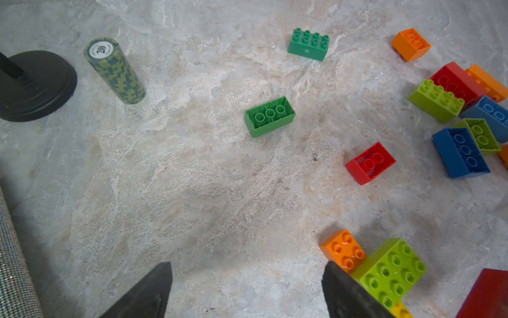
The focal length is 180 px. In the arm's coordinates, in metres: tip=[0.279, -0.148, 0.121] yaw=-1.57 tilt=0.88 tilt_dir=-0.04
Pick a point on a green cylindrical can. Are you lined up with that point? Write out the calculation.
Green cylindrical can: pixel (115, 71)
Spot straight below the gripper: (241, 258)
Error right in the image: about -0.156 m
Error up in the image: about 0.191 m
Image right, in the arm's axes = (cos(yaw), sin(yaw)) = (cos(-1.57), sin(-1.57)) = (0.001, -1.000)
Image up, in the arm's axes = (-sin(yaw), cos(yaw)) = (1.000, 0.001)
Move = error right * image right + error up * image up = -0.156 * (0.001, -1.000) + 0.191 * (1.000, 0.001) = (0.191, 0.156) m
Goal = tip + move = (0.279, -0.148) + (0.191, 0.156) = (0.470, 0.008) m
Length of the move = sqrt(0.191^2 + 0.156^2) = 0.247 m
Lined up (within 0.02 m)? 0.247 >= 0.02, so no
